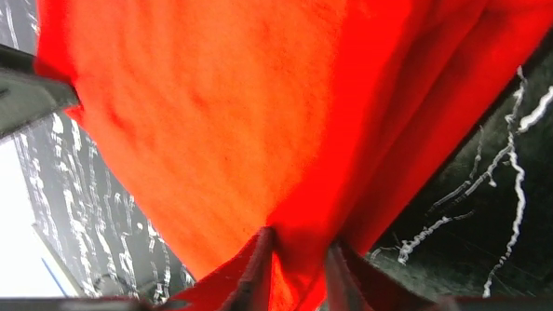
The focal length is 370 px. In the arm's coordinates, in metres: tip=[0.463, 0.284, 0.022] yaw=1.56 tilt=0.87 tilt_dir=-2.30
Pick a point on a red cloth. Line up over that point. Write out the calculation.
Red cloth: pixel (292, 95)
Going straight down, the gripper lands at: (297, 234)
Error right in the picture: about 0.005 m
Error up in the picture: about 0.056 m
Picture right, in the arm's axes = (cos(yaw), sin(yaw)) = (cos(1.56), sin(1.56)) = (0.011, 1.000)
Picture up, in the arm's axes = (-sin(yaw), cos(yaw)) = (-1.000, 0.011)
Move = error right * picture right + error up * picture up = 0.005 * (0.011, 1.000) + 0.056 * (-1.000, 0.011) = (-0.056, 0.006) m
New position = tip + move = (0.463, 0.284) + (-0.056, 0.006) = (0.407, 0.290) m
Distance to move = sqrt((-0.056)^2 + 0.006^2) = 0.056 m
Lined up before moving (within 0.02 m)? 0.056 >= 0.02, so no
